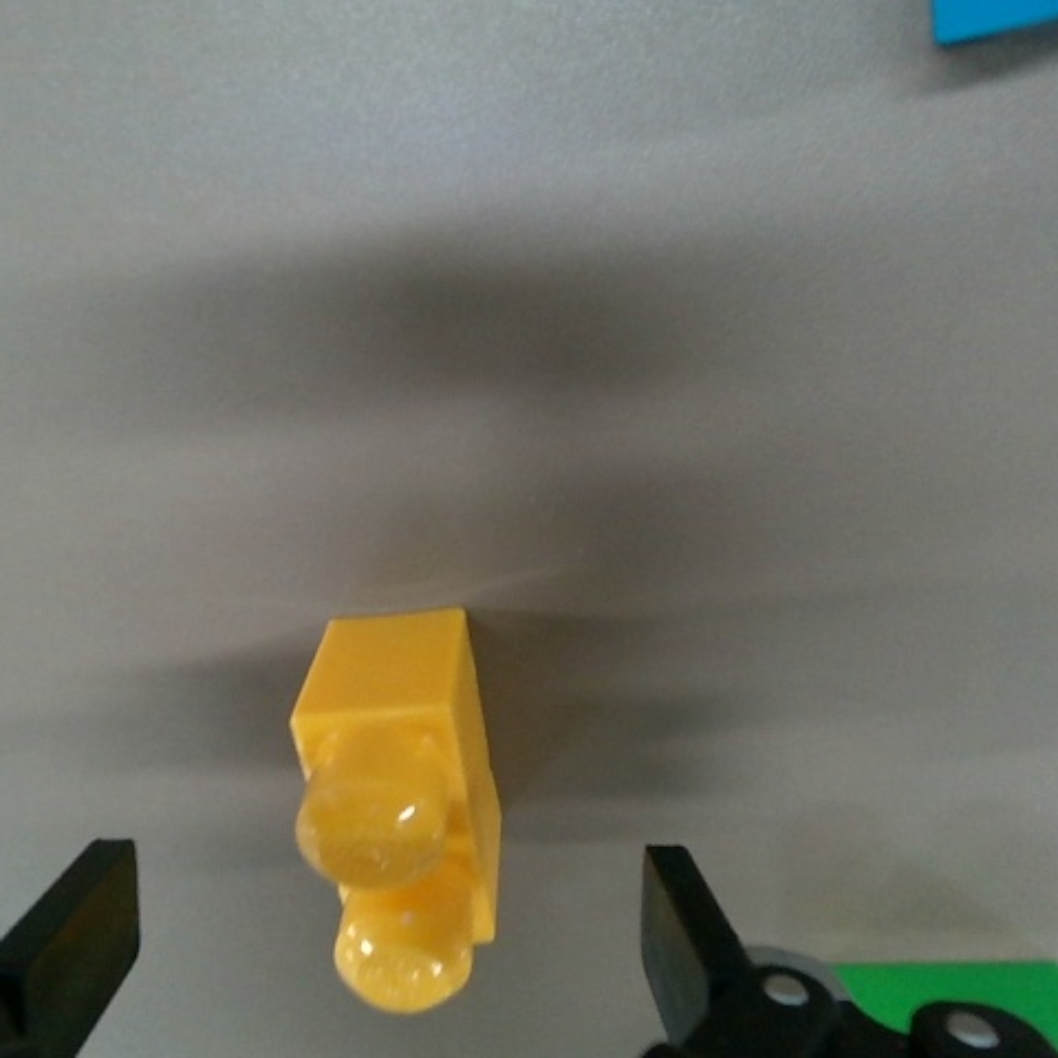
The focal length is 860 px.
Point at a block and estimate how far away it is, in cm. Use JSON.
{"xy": [397, 772], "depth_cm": 15.1}
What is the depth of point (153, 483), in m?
0.179
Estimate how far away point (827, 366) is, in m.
0.160
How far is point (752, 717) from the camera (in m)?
0.195
